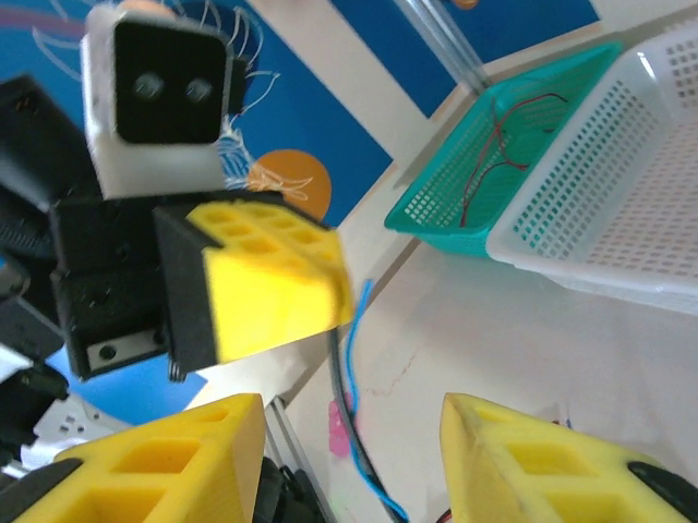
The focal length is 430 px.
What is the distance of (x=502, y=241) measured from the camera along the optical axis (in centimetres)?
48.1

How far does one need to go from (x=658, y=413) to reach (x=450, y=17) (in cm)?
71.9

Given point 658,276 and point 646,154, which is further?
point 646,154

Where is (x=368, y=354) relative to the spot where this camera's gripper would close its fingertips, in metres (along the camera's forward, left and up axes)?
(0.607, -0.033, -0.119)

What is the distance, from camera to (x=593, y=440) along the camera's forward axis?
70 millimetres

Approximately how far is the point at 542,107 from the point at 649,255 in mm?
380

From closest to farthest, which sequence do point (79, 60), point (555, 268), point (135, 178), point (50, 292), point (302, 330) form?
point (302, 330) → point (135, 178) → point (50, 292) → point (555, 268) → point (79, 60)

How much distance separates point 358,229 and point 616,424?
0.547 meters

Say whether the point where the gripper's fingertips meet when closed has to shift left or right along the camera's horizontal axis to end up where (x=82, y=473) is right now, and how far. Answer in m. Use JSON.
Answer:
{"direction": "left", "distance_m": 0.039}

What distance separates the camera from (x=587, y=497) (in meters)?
0.059

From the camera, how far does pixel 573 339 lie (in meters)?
0.448

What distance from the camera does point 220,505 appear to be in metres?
0.067

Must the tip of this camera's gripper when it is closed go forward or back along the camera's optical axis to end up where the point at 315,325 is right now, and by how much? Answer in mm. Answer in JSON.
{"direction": "forward", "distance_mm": 23}

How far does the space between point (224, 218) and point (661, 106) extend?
0.611m

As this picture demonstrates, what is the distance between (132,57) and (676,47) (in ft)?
1.982

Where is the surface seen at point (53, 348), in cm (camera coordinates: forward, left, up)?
(24.5, 16.9, -5.0)

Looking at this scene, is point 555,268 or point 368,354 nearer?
point 555,268

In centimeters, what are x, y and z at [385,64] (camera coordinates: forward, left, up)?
(79.2, -7.2, 36.5)

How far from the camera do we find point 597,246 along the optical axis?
497 mm

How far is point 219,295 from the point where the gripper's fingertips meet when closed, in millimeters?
49

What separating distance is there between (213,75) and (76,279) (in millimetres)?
87

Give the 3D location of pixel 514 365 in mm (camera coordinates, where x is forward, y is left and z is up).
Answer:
(482, -189, -118)

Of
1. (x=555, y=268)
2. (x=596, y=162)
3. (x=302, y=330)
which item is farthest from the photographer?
(x=596, y=162)

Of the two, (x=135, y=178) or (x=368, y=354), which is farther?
(x=368, y=354)

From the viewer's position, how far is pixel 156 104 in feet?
0.490

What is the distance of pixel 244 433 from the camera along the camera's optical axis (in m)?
0.080

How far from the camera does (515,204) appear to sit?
495mm
